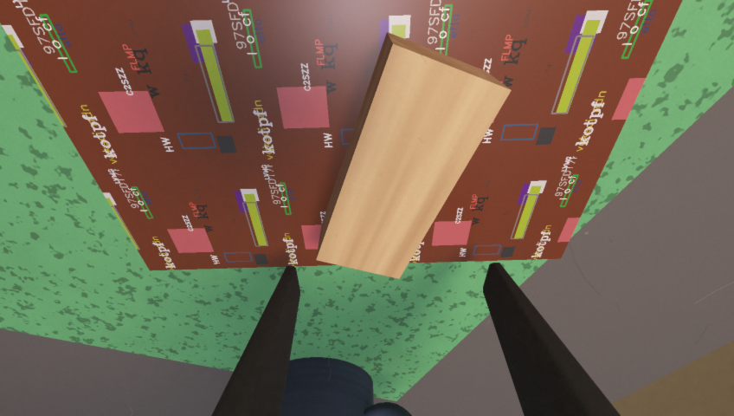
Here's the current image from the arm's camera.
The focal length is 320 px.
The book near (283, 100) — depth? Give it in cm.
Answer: 9.7
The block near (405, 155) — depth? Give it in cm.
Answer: 8.8
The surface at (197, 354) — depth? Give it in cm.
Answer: 19.7
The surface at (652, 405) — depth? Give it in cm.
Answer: 196.0
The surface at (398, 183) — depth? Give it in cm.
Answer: 9.3
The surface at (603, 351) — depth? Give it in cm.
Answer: 20.7
